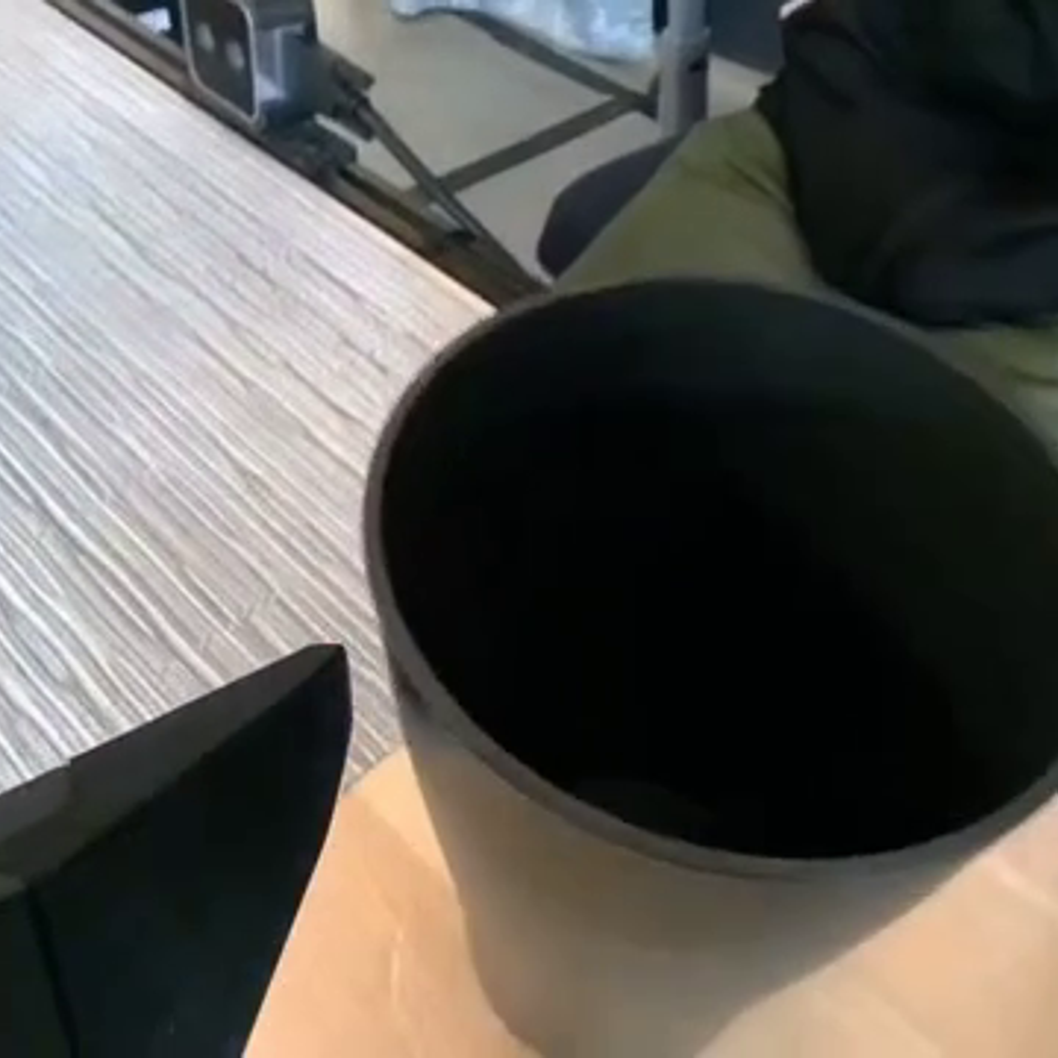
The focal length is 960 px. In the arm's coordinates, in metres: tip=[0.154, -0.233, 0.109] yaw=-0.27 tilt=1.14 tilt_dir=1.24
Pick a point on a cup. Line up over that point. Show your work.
Cup: pixel (745, 648)
Spot straight below the gripper: (613, 1031)
Error right in the image ~ 0.010 m
Error up in the image ~ 0.025 m
Image right, in the arm's axes = (cos(yaw), sin(yaw)) = (cos(-0.27), sin(-0.27)) = (0.964, -0.267)
Image up, in the arm's axes = (-sin(yaw), cos(yaw)) = (0.267, 0.964)
Move = error right * image right + error up * image up = 0.010 * (0.964, -0.267) + 0.025 * (0.267, 0.964) = (0.016, 0.021) m
New position = tip + move = (0.154, -0.233) + (0.016, 0.021) = (0.170, -0.212) m
Length of the move = sqrt(0.016**2 + 0.021**2) = 0.026 m
Lined up before the move (within 0.02 m)? 0.026 >= 0.02, so no
